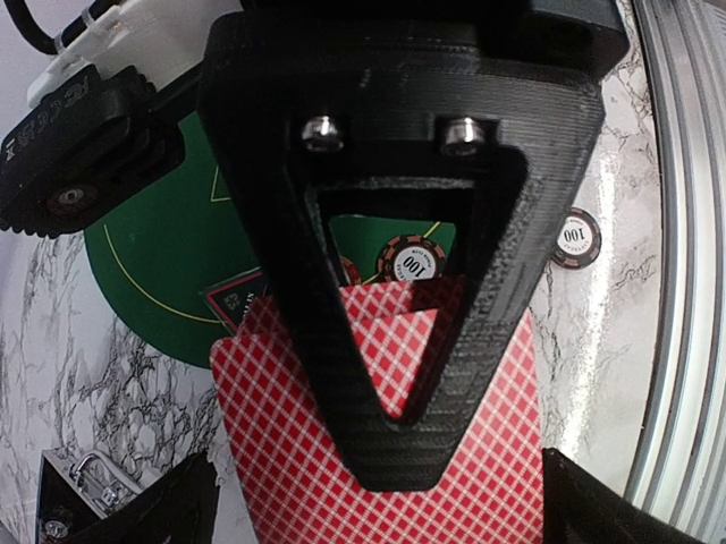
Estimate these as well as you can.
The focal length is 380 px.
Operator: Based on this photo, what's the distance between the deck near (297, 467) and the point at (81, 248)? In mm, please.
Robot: Roughly 404 millimetres in a straight line.
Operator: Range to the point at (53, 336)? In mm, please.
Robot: Depth: 322 millimetres.
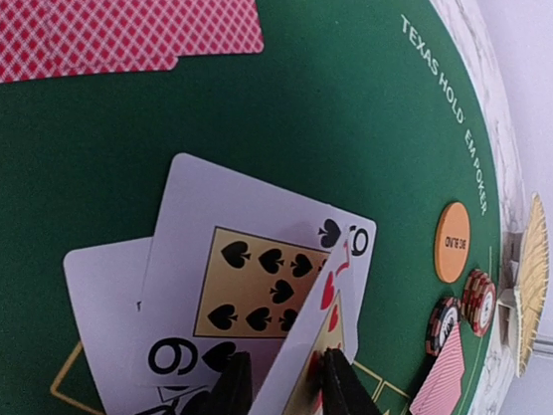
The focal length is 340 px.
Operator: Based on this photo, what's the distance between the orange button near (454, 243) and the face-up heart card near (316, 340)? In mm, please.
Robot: Roughly 138 millimetres in a straight line.
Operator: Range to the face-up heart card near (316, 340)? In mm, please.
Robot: Depth: 88 millimetres.
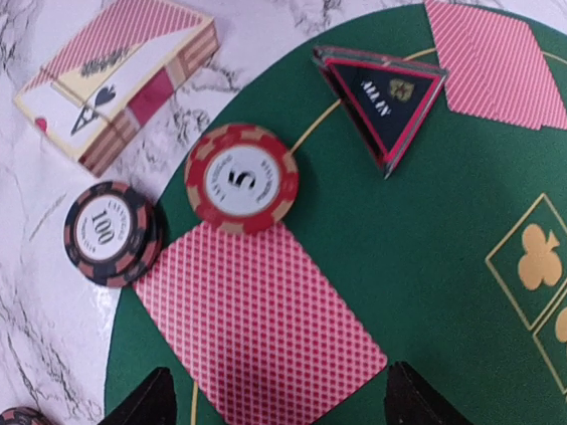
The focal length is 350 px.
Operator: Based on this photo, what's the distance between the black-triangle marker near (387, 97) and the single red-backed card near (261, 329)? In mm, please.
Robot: Roughly 112 millimetres in a straight line.
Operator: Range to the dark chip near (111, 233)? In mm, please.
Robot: Depth: 122 millimetres.
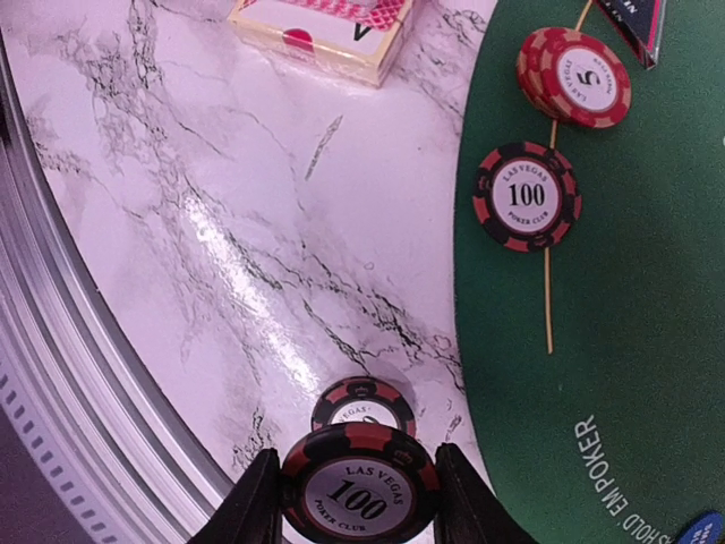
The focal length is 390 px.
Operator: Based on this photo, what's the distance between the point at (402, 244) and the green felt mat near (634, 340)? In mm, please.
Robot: Roughly 112 millimetres in a straight line.
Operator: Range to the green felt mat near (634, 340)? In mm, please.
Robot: Depth: 138 millimetres.
